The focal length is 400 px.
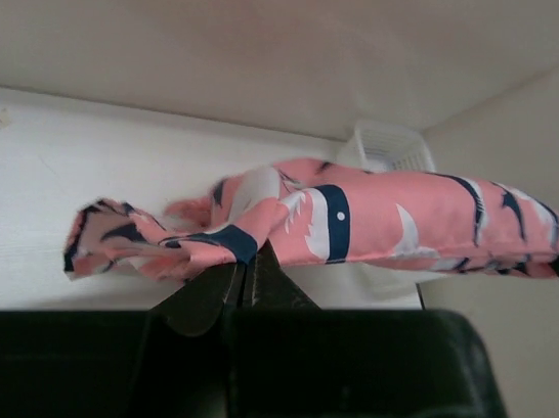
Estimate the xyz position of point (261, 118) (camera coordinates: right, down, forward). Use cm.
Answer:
(-3.5, -17.6, 77.4)

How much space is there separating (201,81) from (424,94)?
44.4 cm

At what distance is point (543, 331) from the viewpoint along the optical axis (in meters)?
0.813

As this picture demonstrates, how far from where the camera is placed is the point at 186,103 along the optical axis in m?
0.674

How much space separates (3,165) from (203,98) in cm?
30.9

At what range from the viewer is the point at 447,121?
94.8cm

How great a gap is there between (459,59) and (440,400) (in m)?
0.763

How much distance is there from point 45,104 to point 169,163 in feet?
0.656

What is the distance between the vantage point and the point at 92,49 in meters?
0.500

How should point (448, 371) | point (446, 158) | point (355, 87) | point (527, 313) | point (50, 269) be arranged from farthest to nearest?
point (446, 158) → point (527, 313) → point (355, 87) → point (50, 269) → point (448, 371)

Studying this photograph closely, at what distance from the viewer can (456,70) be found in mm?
716

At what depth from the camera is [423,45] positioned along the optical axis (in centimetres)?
62.5

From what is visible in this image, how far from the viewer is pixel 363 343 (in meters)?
0.033

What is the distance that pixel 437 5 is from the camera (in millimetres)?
536

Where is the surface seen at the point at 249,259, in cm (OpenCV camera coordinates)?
(-0.9, 1.5, 11.7)

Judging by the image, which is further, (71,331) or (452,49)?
(452,49)

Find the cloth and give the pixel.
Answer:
[355,223]

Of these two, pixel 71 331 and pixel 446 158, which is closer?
pixel 71 331
